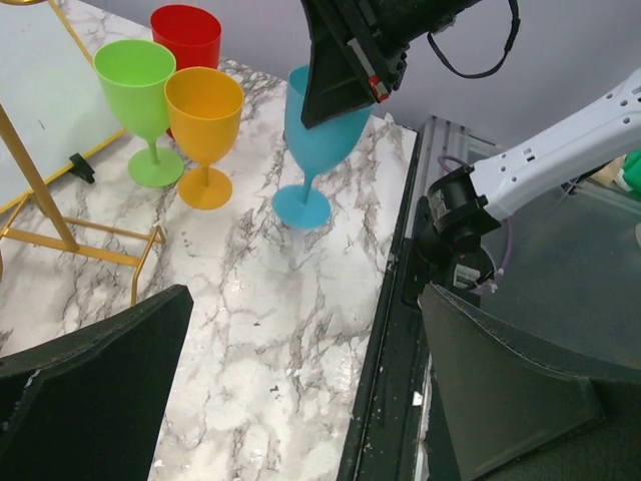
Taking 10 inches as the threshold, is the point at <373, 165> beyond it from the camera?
Yes
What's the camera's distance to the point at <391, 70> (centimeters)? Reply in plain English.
The z-distance from the camera to the point at <391, 70> is 27.8 centimeters.
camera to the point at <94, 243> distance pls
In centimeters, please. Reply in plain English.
The point at <94, 243> lies at roughly 48.2 centimeters from the camera.
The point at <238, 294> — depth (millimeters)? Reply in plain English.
The estimated depth of the point at <238, 294> from the camera is 491 millimeters.
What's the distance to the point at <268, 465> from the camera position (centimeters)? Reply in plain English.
Relative to the camera, the point at <268, 465> sits at a depth of 40.3 centimeters.
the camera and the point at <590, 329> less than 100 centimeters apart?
Yes
